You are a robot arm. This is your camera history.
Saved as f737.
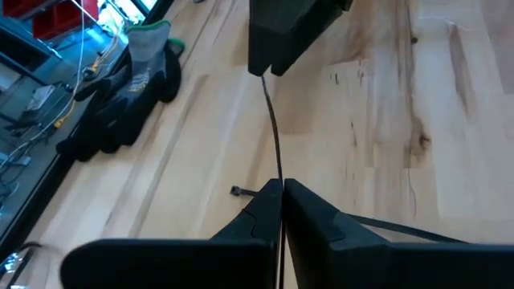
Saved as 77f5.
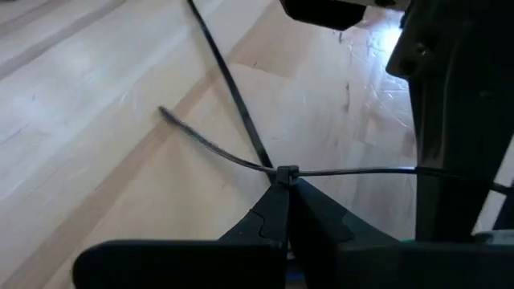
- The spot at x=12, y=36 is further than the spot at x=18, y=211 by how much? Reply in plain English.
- Subtracting the depth of the spot at x=18, y=211 from that of the spot at x=12, y=36 gives 6.5 cm.
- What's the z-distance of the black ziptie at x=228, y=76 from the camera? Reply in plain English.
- The black ziptie at x=228, y=76 sits 15.5 cm from the camera.
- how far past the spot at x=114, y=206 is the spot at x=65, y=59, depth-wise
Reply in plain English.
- The distance from the camera to the spot at x=65, y=59 minus the distance to the spot at x=114, y=206 comes out to 5.2 cm.
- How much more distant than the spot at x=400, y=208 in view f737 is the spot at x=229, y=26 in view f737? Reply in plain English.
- The spot at x=229, y=26 in view f737 is more remote from the camera than the spot at x=400, y=208 in view f737 by 23.3 cm.
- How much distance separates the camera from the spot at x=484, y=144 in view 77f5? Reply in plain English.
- The spot at x=484, y=144 in view 77f5 has a depth from the camera of 7.2 cm.
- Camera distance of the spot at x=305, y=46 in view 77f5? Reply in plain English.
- The distance between the lens and the spot at x=305, y=46 in view 77f5 is 17.6 cm.
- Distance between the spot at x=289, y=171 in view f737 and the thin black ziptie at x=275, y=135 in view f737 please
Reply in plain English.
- Straight-line distance, the spot at x=289, y=171 in view f737 to the thin black ziptie at x=275, y=135 in view f737: 4.2 cm.
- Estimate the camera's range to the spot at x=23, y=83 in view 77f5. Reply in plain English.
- Relative to the camera, the spot at x=23, y=83 in view 77f5 sits at a depth of 14.5 cm.
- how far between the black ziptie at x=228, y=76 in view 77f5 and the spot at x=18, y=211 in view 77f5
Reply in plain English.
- distance from the black ziptie at x=228, y=76 in view 77f5 to the spot at x=18, y=211 in view 77f5 is roughly 11.6 cm
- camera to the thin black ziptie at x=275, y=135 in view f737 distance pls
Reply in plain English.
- The range from the camera to the thin black ziptie at x=275, y=135 in view f737 is 24.7 cm.
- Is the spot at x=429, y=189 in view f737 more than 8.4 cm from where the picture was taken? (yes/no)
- Yes.
